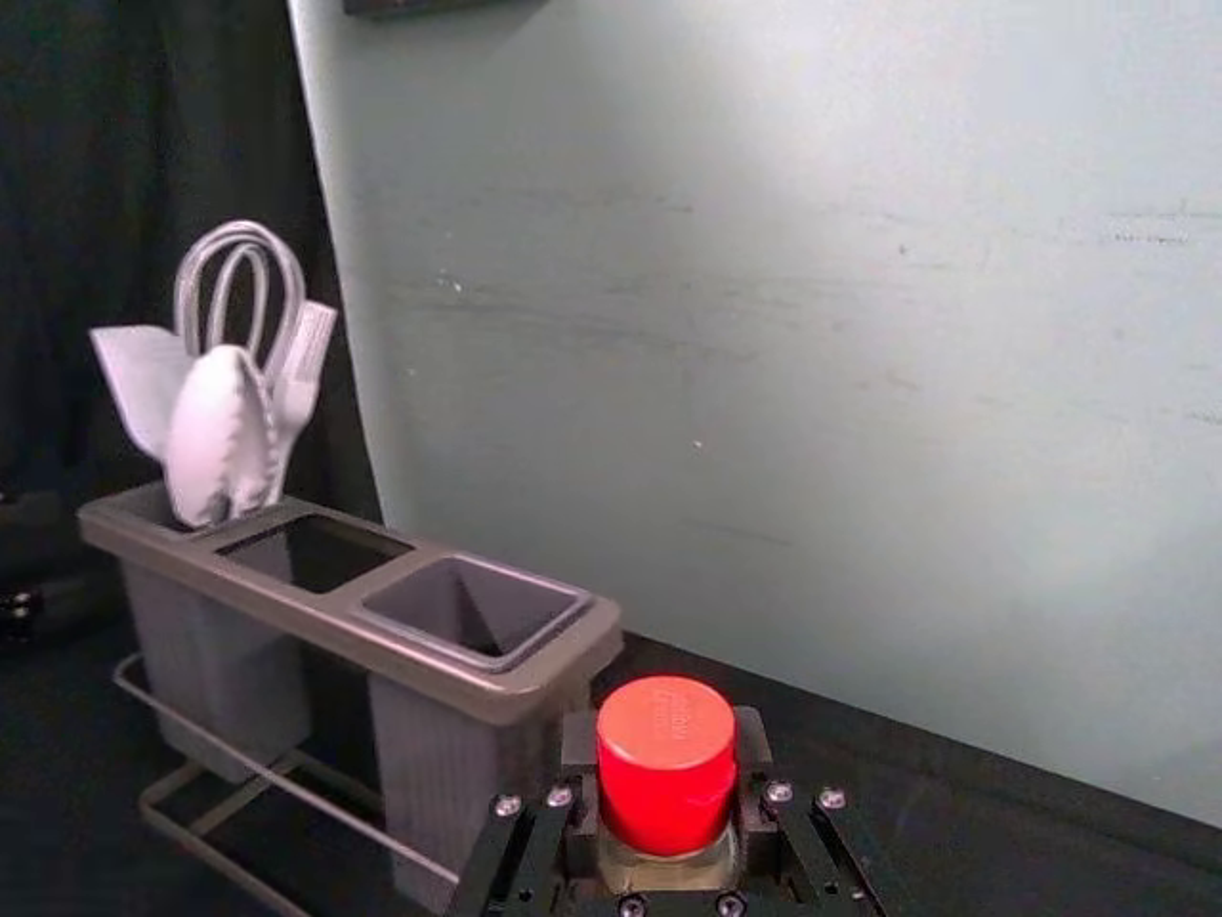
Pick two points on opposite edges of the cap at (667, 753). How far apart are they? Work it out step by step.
Actual span ≈ 3.2 cm
Endpoints: (667, 675), (667, 856)
Apparent span = 856 - 675 = 181 px
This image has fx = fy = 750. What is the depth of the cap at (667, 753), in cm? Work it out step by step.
Distance = focal length * actual span / apparent span = 750 * 3.2 / 181 = 13.3 cm
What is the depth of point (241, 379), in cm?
26.3
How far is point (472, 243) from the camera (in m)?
0.856
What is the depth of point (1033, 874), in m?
0.340
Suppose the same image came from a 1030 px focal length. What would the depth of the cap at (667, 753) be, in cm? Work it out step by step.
Distance = focal length * actual span / apparent span = 1030 * 3.2 / 181 = 18.2 cm
